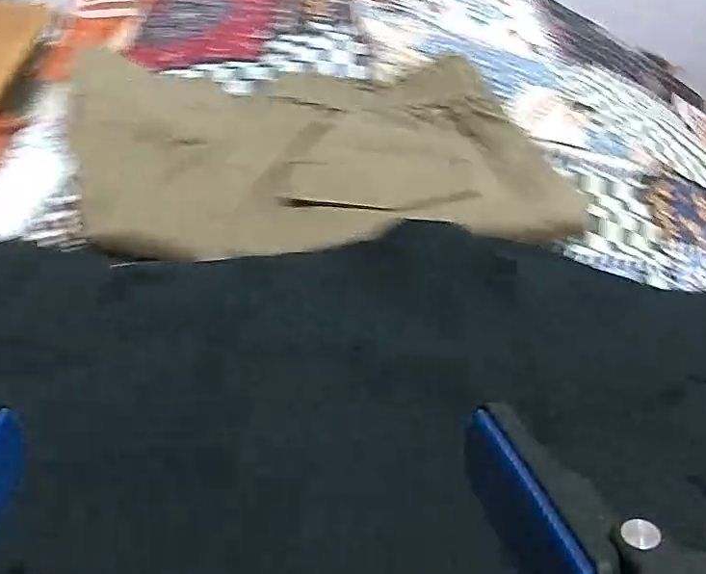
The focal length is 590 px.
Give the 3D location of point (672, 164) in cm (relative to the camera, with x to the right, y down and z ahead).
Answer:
(31.5, -11.1, 50.7)

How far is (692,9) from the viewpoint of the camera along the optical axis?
59.83 inches

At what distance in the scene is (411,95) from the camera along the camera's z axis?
1.379ft

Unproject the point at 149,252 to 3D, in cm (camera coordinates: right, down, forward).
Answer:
(-10.9, -1.8, 30.7)

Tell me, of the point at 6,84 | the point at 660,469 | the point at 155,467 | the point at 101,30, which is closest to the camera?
the point at 155,467

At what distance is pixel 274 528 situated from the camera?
0.195 m

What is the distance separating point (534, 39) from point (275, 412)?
60.3 cm

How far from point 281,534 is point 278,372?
0.072 meters

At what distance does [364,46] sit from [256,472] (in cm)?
39.6

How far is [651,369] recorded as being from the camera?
0.886 feet

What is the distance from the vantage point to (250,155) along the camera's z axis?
1.184 feet

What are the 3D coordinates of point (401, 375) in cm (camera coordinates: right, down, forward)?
(2.1, 3.7, 24.7)

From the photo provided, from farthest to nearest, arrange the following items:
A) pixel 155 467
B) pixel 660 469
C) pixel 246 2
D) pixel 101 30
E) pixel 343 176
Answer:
pixel 101 30 → pixel 246 2 → pixel 343 176 → pixel 660 469 → pixel 155 467

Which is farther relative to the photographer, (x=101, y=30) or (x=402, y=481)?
(x=101, y=30)

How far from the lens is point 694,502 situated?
0.222 m

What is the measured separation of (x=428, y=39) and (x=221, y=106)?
0.663ft

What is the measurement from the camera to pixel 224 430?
22.2 centimetres

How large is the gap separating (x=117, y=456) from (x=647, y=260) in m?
0.365

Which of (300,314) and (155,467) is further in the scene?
(300,314)

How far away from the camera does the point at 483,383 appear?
24.8cm

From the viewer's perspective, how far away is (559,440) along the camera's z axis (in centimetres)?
23.5

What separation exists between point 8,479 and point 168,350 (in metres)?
0.151

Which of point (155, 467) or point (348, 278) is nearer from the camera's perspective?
point (155, 467)
